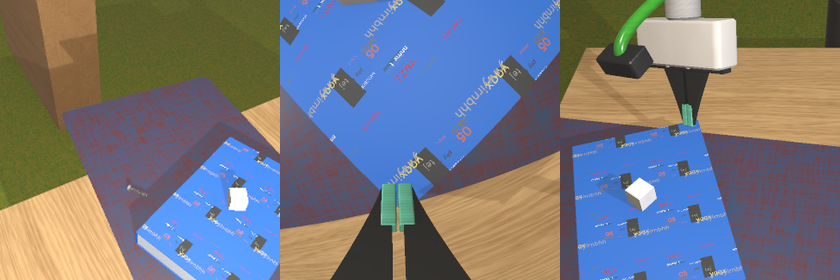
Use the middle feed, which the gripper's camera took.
Query: How far is pixel (429, 54) from me, looking through this camera?
[A] 0.013 m
[B] 0.027 m
[C] 0.113 m
[D] 0.055 m
Result: C
Query: Are the camera and the book at pixel (405, 45) separated by more than 0.05 m?
[A] Yes
[B] No
Result: A
Query: Checking: how far is pixel (371, 149) from my camera right now?
[A] 0.127 m
[B] 0.210 m
Result: A
Query: How much greater is the camera distance to pixel (282, 217) than to pixel (389, 87)?
[A] 0.073 m
[B] 0.034 m
[C] 0.155 m
[D] 0.329 m
Result: A
